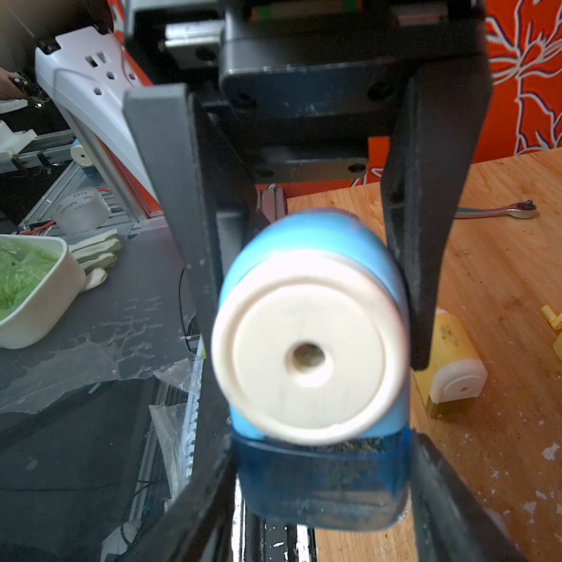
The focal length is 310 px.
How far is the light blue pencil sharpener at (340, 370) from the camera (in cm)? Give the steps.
True size ≈ 4.6 cm
Edges: (215, 372), (408, 369)
Size in the image = sqrt((408 - 215)^2 + (372 - 369)^2) = 193 px
Distance from the camera = focal length * true size / size in the image = 310 * 4.6 / 193 = 7.4 cm
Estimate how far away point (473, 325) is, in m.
0.397
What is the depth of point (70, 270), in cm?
48.3
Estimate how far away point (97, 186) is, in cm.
72.3
